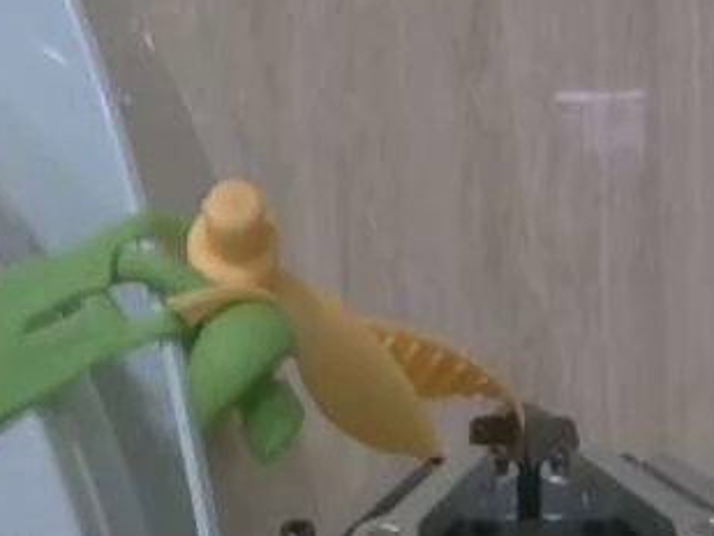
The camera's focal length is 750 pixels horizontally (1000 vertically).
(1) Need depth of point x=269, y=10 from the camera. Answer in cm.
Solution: Approx. 53.3 cm
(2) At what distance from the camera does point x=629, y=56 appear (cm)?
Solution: Approx. 47.4 cm
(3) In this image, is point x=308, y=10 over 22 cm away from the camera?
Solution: Yes
